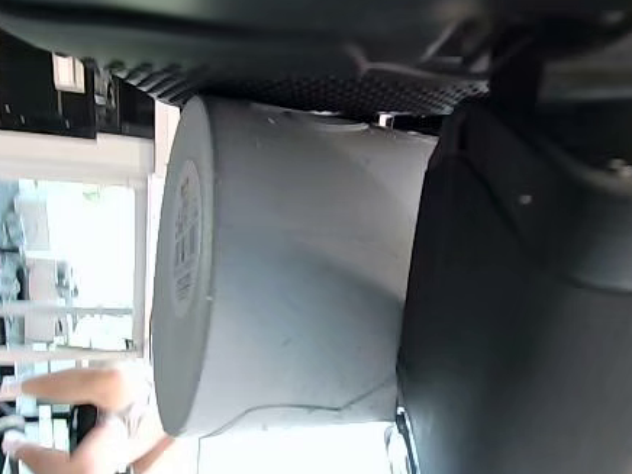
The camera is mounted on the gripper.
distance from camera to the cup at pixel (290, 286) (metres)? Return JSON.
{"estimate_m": 0.067}
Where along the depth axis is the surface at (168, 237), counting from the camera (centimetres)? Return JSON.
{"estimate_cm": 8.5}
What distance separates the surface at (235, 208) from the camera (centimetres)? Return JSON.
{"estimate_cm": 6.6}
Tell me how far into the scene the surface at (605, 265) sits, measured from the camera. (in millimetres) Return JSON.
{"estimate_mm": 42}
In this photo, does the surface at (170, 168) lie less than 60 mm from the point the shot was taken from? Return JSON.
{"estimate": false}
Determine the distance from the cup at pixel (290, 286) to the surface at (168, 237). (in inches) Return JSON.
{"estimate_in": 1.2}
